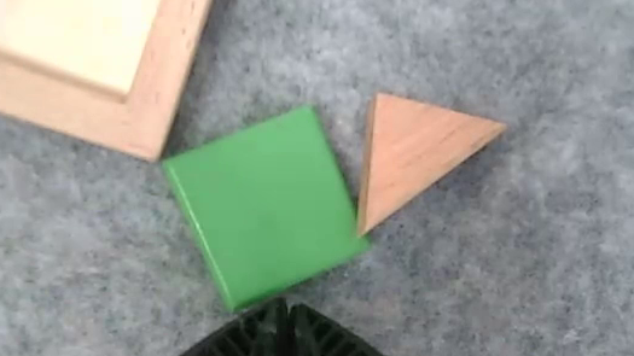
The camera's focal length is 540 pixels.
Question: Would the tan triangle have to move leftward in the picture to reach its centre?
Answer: yes

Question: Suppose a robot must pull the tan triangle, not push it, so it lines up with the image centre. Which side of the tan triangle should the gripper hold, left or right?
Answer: left

